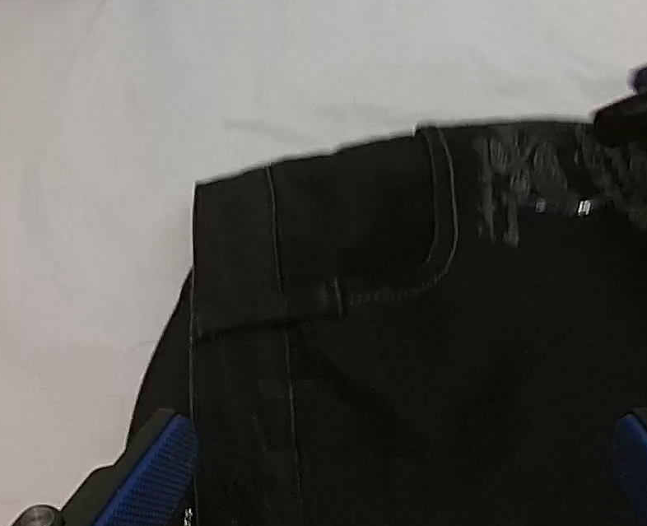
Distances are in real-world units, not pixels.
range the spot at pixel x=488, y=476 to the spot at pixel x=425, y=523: 3 cm.
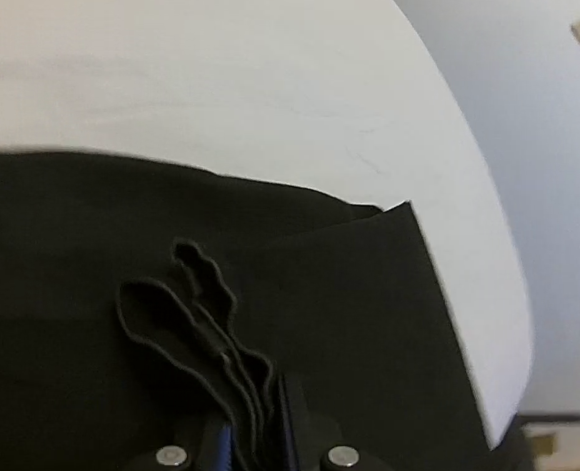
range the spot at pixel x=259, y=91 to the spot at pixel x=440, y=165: 23 cm.
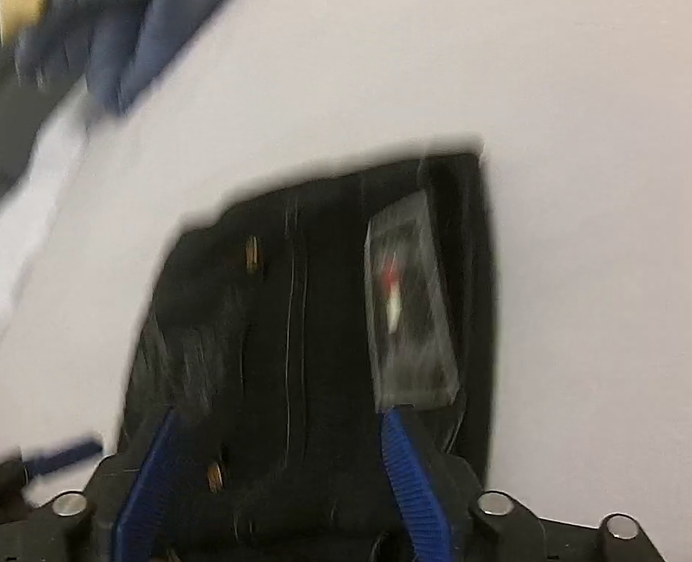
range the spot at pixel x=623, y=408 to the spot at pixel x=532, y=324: 5 cm.
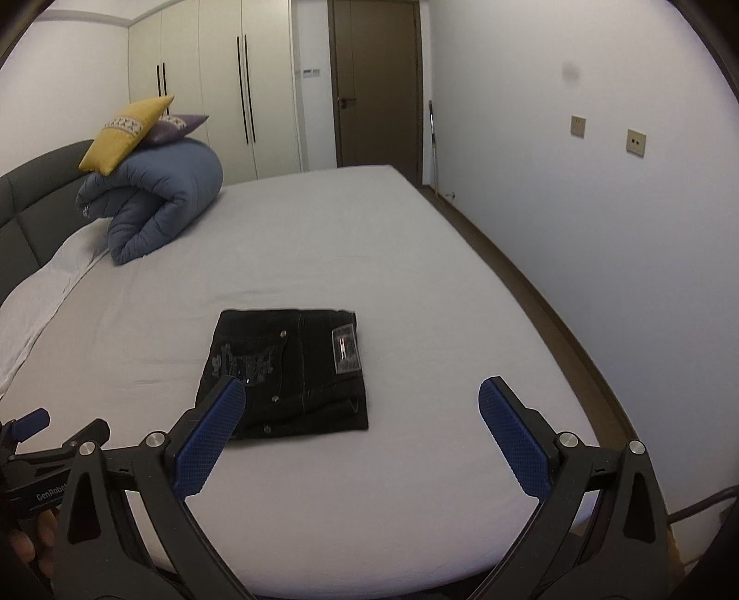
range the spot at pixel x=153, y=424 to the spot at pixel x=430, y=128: 289 cm.
